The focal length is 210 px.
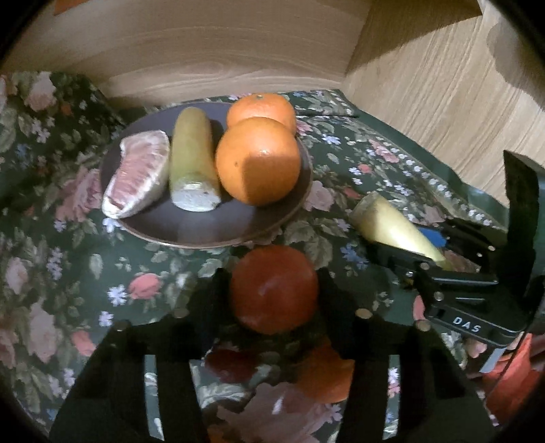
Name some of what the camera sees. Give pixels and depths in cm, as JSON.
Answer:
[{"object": "pomelo wedge", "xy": [135, 178], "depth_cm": 12.1}, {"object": "brown plate", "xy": [211, 231], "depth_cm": 13.4}, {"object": "red tomato", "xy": [274, 288], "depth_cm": 8.9}]

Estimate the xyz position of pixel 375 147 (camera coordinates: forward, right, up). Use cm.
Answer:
(28.9, 16.3, 11.5)

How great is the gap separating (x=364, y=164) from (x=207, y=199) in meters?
0.209

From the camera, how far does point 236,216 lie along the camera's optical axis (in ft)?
0.488

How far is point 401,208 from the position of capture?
201mm

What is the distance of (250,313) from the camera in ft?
0.294

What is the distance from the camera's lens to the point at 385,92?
295mm

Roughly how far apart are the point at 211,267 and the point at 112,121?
0.763 ft

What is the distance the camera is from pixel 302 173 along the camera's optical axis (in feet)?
0.591

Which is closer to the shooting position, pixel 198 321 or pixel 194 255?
pixel 198 321

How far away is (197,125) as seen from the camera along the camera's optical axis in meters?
0.157

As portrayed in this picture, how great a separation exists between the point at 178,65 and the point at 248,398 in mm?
360

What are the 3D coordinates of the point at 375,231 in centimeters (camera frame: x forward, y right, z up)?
(14.7, 7.9, -0.9)

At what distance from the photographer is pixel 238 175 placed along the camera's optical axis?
12.8cm

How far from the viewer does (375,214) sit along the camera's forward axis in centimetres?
14.7

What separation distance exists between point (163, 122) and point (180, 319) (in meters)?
0.206

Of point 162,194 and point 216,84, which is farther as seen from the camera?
point 216,84

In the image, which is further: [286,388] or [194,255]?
[194,255]
